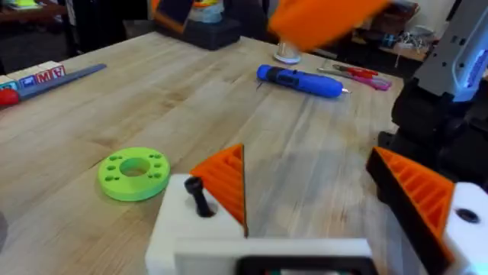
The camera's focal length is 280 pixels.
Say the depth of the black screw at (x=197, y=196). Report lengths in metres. 0.154 metres
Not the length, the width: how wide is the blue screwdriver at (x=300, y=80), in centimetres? 4.6 centimetres
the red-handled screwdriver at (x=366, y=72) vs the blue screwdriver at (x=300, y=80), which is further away The red-handled screwdriver
